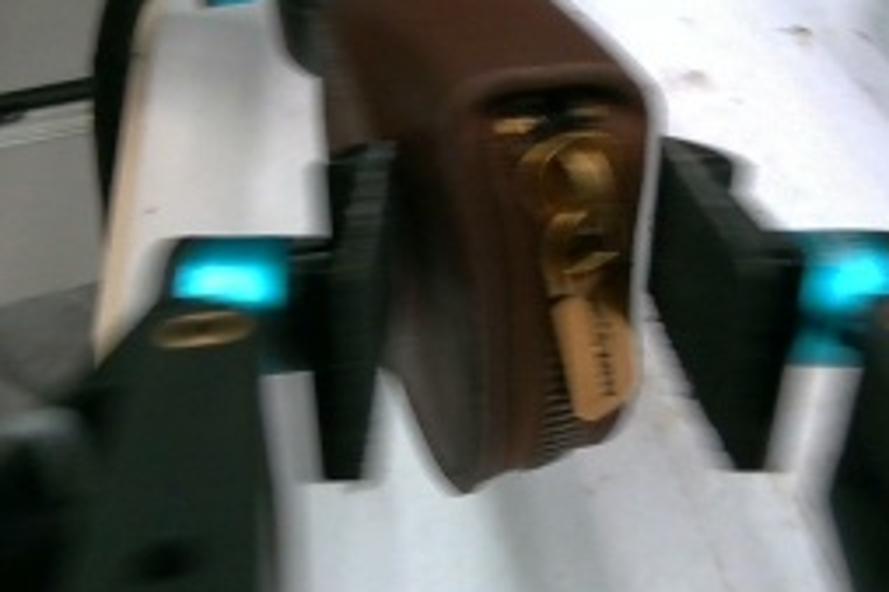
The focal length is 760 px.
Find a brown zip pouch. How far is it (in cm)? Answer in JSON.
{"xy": [470, 78], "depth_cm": 8.9}
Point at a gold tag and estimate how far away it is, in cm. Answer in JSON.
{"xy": [593, 334], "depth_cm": 9.7}
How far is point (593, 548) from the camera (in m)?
0.171
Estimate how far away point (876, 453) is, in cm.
6.8
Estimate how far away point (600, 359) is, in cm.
9.8
